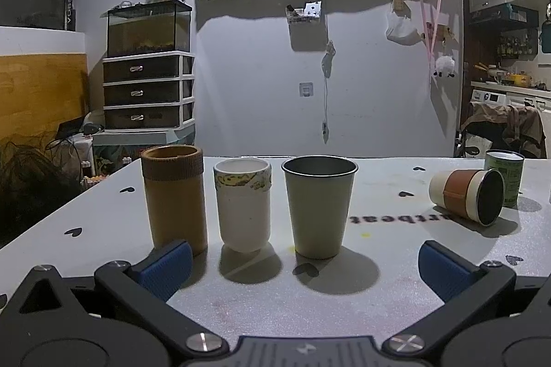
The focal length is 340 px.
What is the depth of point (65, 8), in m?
1.172
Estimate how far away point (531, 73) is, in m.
2.646
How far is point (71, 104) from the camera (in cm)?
120.9
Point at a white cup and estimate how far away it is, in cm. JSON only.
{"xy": [241, 179], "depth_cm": 35.2}
